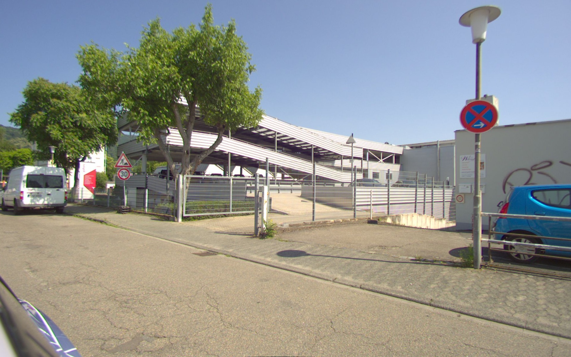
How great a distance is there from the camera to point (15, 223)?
11.7m

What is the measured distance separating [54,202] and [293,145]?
2190 cm

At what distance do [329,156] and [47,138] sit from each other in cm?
2892

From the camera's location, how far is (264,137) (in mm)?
30465

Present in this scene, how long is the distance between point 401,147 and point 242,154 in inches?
1593

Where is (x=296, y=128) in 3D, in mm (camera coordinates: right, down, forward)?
(1907, -5767, 35705)

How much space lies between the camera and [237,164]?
2896 centimetres

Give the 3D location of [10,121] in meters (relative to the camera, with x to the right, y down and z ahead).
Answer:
(-25.11, -5.06, 27.57)

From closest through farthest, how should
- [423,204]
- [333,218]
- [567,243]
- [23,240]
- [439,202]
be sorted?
1. [567,243]
2. [23,240]
3. [333,218]
4. [423,204]
5. [439,202]

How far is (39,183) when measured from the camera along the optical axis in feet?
47.7

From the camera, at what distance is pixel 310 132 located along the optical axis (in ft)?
122

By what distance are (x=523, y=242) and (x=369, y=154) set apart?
4698 cm

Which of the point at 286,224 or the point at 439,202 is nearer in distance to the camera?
the point at 286,224

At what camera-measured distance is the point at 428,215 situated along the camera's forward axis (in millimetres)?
15949

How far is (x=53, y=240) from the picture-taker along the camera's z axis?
8032mm

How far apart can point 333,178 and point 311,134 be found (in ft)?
67.5

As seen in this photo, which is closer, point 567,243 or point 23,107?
point 567,243

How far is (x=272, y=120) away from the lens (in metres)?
27.6

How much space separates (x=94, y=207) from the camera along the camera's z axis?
18548mm

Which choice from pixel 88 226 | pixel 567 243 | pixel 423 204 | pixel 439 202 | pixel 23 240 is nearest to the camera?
pixel 567 243

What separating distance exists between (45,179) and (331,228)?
564 inches

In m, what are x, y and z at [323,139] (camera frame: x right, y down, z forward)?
(4.61, -4.03, 32.41)

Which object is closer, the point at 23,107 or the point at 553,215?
the point at 553,215
